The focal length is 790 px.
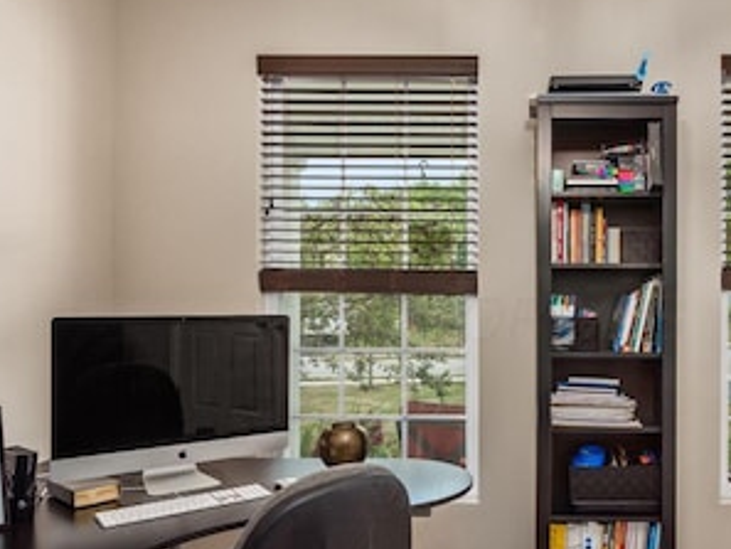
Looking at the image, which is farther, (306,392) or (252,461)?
(306,392)

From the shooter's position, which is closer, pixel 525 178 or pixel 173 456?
pixel 173 456

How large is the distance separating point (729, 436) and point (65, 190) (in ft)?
8.93

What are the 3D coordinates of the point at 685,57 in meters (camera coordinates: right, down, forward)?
(1.28, -0.87, 3.00)

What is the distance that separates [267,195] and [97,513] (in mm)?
1511

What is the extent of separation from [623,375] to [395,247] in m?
1.06

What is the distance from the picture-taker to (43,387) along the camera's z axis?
304 cm

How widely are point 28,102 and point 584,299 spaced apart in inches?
81.7

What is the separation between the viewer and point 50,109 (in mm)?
3098

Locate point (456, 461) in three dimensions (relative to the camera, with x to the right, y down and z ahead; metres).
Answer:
(0.39, 0.78, 3.21)

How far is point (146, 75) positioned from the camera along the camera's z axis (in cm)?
346

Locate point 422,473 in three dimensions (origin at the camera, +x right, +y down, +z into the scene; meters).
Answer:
(0.20, 0.68, 2.67)

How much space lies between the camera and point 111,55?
3474mm

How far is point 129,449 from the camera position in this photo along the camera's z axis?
244 cm

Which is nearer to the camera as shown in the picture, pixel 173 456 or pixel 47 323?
pixel 173 456

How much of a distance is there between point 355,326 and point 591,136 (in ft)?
4.06

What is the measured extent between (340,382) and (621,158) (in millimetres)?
1463

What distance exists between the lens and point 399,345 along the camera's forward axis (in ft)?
10.8

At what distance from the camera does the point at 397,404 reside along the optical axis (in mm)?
3289

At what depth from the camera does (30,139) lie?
3.00 metres

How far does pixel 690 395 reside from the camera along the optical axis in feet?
9.65
